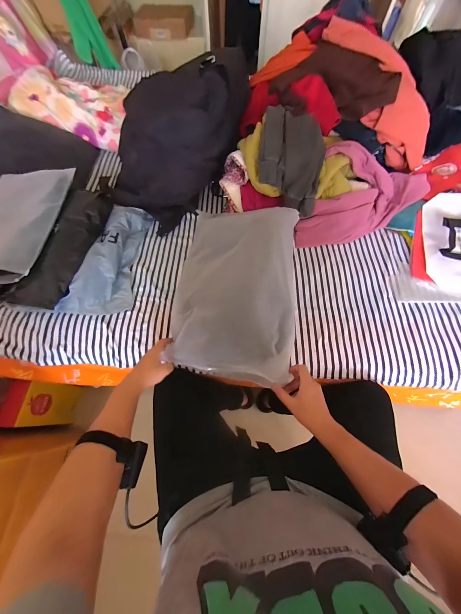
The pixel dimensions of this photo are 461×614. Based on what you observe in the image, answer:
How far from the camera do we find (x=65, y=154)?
0.959 metres

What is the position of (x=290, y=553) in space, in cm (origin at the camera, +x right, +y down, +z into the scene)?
(6.7, 27.9, 26.3)

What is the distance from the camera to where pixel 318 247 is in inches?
31.14

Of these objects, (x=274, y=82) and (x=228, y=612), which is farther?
(x=274, y=82)

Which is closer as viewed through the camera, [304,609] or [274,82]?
[304,609]

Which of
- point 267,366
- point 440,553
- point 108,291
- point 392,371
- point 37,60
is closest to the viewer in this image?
point 440,553

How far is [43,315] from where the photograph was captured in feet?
2.206

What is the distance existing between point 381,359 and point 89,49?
1857 mm

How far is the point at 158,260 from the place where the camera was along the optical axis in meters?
0.793

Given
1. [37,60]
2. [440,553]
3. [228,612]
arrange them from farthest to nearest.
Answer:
[37,60]
[440,553]
[228,612]

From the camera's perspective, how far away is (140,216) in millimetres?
825

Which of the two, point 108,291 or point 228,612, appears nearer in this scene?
point 228,612

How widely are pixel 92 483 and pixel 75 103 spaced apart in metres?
1.309

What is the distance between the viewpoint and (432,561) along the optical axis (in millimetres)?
289

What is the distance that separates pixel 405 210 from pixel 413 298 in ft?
1.135

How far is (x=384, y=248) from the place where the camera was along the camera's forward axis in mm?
791

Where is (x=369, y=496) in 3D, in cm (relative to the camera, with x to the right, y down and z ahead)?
(21.4, 29.3, 35.9)

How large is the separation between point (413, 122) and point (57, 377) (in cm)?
140.2

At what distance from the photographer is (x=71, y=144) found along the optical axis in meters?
0.965

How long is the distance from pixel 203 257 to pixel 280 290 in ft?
0.720

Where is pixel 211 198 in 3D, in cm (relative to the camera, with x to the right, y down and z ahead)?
(-7.5, -42.5, 91.6)

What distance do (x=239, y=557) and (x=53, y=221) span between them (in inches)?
33.80

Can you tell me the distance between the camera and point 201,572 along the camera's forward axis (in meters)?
0.240
